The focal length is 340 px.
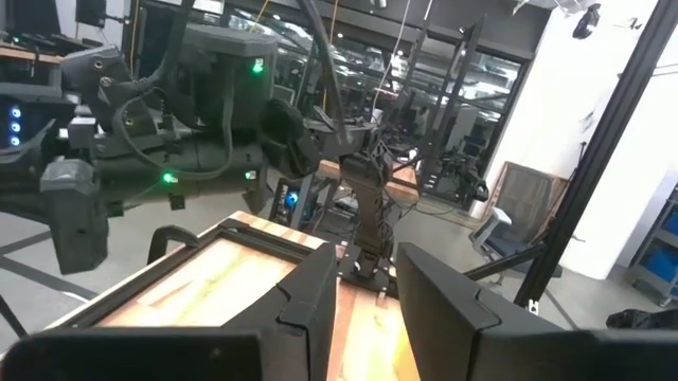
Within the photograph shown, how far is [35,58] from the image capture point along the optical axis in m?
2.946

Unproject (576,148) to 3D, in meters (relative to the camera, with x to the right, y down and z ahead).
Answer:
(3.158, -0.605, 4.550)

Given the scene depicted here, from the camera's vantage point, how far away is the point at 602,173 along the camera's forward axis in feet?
2.208

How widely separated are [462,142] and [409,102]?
115.1cm

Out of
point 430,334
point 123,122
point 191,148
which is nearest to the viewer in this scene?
point 430,334

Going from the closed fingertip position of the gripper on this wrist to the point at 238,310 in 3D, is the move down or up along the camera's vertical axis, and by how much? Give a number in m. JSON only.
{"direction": "down", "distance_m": 0.190}

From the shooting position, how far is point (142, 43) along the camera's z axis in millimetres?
4580

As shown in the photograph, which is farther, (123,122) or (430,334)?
(123,122)

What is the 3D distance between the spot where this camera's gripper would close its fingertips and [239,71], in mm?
183

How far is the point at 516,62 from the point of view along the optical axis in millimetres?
4637

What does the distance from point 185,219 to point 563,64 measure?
4.850 meters

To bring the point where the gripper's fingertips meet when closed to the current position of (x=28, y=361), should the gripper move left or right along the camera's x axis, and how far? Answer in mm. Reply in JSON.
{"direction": "left", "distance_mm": 42}

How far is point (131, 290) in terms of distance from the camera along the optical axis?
56.9cm

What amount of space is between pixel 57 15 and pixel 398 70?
12.575 ft

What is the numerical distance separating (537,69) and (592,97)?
2.560 feet

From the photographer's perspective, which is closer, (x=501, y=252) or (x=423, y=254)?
(x=423, y=254)

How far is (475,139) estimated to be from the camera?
4959mm

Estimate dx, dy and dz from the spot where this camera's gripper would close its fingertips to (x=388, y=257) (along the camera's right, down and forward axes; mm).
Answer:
(104, 136, 721)

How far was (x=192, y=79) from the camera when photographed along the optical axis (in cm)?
23.7

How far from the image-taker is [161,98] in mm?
234

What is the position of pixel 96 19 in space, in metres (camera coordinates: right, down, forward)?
(-2.550, -1.822, 3.541)

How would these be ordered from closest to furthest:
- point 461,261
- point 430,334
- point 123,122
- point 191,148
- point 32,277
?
point 430,334 < point 123,122 < point 191,148 < point 32,277 < point 461,261

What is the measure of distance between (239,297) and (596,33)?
5459 mm

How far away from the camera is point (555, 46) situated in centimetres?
441.0

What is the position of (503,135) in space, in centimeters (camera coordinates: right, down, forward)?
(227.7, -81.0, 477.9)

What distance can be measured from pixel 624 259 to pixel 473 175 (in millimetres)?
3949

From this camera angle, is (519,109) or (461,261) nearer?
(461,261)
